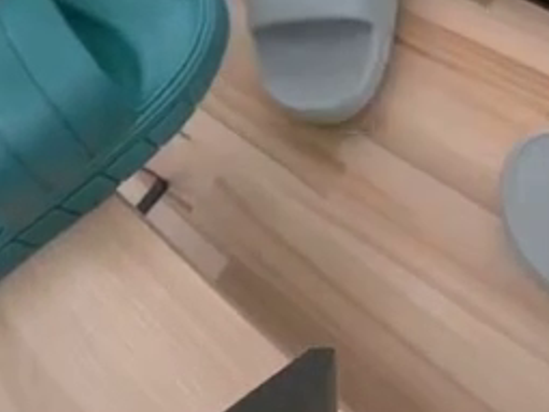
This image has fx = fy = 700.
distance camera to the surface at (x=289, y=171)	0.48 metres
the surface at (x=328, y=318) depth from viewpoint	0.43 metres
nearest to cam (the surface at (x=224, y=389)|the surface at (x=474, y=203))	The surface at (x=224, y=389)
lens-to-surface at (x=265, y=3) distance	0.47 metres
the surface at (x=136, y=119) distance from viewpoint	0.32 metres
